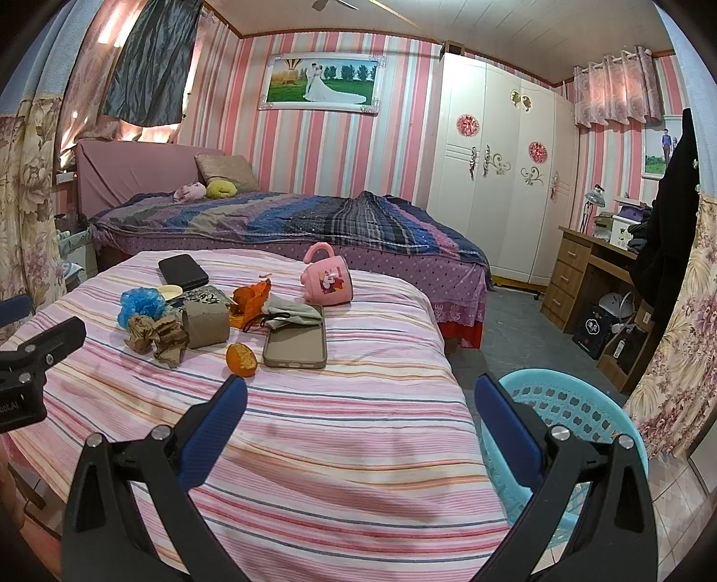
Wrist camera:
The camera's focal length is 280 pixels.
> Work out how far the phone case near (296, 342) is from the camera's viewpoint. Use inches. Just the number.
13
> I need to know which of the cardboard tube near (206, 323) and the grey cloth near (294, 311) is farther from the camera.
grey cloth
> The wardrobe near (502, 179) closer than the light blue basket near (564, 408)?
Nope.
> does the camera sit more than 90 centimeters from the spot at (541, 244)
Yep.
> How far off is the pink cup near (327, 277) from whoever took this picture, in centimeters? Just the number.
42
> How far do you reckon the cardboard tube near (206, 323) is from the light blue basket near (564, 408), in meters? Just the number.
0.50
